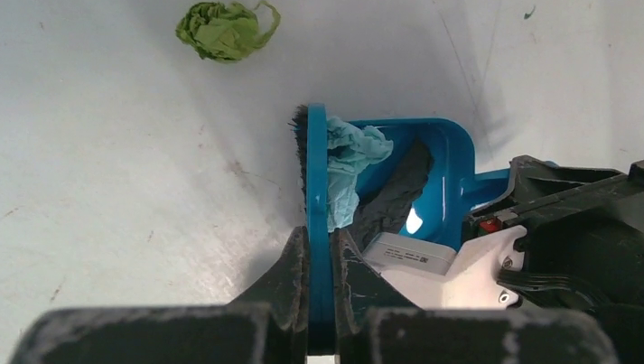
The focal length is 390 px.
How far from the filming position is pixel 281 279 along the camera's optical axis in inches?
3.59

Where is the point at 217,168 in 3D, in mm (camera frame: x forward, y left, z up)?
(233, 62, 8)

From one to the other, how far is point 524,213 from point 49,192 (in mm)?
238

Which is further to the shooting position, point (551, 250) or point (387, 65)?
point (387, 65)

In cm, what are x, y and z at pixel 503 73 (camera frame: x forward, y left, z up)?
(28.9, -13.7, 8.1)

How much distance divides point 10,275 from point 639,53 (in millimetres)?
494

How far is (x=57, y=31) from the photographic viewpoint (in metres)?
0.19

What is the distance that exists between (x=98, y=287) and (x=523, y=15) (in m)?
0.34

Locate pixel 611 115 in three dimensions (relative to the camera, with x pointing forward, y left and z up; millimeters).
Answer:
(348, -266, 61)

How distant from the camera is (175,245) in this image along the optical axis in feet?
0.78

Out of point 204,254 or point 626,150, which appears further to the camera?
point 626,150

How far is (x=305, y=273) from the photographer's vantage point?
0.315 ft

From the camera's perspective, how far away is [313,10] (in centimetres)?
22.6

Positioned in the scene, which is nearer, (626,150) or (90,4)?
(90,4)

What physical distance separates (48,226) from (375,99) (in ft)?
0.67

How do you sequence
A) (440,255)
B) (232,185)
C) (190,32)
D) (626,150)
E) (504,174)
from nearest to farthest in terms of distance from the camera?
1. (440,255)
2. (190,32)
3. (232,185)
4. (504,174)
5. (626,150)

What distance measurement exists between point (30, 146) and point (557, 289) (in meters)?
0.26

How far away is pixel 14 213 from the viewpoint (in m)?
0.20

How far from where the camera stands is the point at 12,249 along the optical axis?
0.21 metres

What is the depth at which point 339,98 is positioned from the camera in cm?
24.8

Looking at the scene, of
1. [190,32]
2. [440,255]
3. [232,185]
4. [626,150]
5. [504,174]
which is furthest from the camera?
[626,150]

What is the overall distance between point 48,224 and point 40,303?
48 mm

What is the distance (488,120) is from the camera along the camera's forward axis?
11.70 inches
